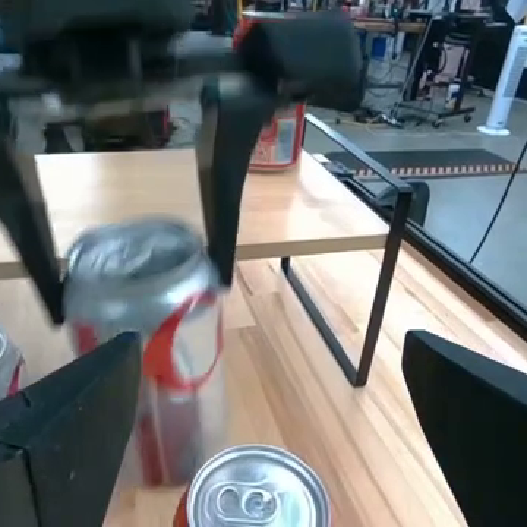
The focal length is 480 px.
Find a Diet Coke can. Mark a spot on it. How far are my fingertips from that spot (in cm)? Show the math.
Where the fingertips would meet: pixel (279, 345), depth ≈ 10.9 cm
Diet Coke can: pixel (144, 286), depth ≈ 17.6 cm
Forward = object depth - fingertip depth = 17.6 - 10.9 = 6.7 cm
Right of the fingertips ≈ -4.4 cm
Down from the fingertips ≈ -1.1 cm
Distance = √(forward² + right² + down²) = √(6.7² + (-4.4)² + (-1.1)²) = 8.1 cm
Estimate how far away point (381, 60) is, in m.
4.970
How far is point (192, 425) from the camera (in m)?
0.212
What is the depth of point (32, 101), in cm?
18.0
